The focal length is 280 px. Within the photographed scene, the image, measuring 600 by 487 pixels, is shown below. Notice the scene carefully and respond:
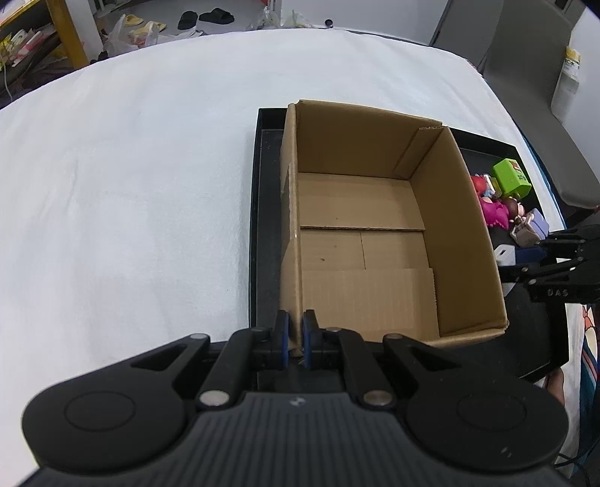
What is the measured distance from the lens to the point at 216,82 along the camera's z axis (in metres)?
0.401

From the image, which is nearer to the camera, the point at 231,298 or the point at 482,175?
the point at 231,298

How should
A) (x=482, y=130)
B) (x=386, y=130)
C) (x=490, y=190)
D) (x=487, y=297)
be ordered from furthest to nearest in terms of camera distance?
(x=482, y=130)
(x=490, y=190)
(x=386, y=130)
(x=487, y=297)

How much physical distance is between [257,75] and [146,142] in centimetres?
21.9

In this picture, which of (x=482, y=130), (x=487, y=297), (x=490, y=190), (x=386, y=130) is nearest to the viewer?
(x=487, y=297)

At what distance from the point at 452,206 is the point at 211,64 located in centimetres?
46.6

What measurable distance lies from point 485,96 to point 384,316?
1.938 feet

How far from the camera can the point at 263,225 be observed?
293mm

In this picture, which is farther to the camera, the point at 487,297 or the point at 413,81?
the point at 413,81

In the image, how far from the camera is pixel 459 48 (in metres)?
1.400

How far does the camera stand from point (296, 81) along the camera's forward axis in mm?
410

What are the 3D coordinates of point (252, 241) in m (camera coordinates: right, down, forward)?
(-0.042, -0.005, 0.279)

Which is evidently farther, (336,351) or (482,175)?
(482,175)

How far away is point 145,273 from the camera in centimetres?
27.2

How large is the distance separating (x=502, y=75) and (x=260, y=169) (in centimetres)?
86.0

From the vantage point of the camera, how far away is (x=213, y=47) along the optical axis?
44.7 centimetres

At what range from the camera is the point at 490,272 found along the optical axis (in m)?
0.179

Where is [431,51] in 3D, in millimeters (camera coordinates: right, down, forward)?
(347, -493, 513)

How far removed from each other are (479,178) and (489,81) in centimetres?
58.9

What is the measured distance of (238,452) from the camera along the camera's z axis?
4.1 cm

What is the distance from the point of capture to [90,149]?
0.339 metres

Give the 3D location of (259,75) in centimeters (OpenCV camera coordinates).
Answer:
(-5.9, -29.4, 41.3)

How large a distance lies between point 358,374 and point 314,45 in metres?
0.598
